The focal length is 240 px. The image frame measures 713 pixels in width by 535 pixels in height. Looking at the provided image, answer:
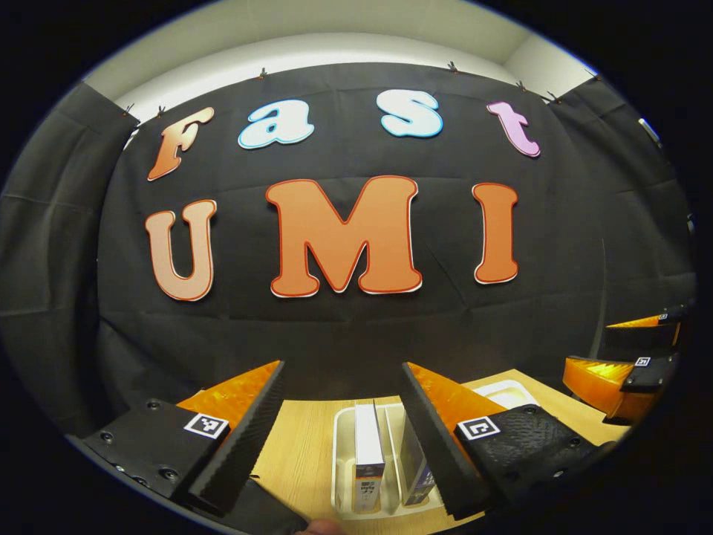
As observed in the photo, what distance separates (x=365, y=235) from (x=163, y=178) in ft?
1.413

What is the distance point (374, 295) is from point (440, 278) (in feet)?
0.356

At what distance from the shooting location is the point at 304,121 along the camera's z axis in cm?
33.4

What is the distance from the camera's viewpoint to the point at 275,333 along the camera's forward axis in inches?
13.76

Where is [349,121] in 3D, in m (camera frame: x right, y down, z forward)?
(-0.007, -0.281, 0.333)

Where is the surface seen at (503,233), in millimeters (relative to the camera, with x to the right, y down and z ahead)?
(258, -67, 355)

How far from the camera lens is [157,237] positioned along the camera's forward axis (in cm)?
33.4

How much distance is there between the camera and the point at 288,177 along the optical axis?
337 millimetres

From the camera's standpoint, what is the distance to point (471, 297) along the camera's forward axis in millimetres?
358

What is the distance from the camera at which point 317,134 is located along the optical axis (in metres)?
0.335

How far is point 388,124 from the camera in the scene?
0.331 metres

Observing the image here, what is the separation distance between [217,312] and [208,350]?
9.3cm

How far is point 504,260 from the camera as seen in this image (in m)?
0.356

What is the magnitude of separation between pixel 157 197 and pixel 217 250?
211 mm

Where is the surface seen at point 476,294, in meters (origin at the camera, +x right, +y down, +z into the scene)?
(0.200, 0.050, 0.358)

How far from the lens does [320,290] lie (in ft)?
1.131

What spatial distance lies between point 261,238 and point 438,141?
1.149 feet

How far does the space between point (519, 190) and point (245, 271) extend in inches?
20.42
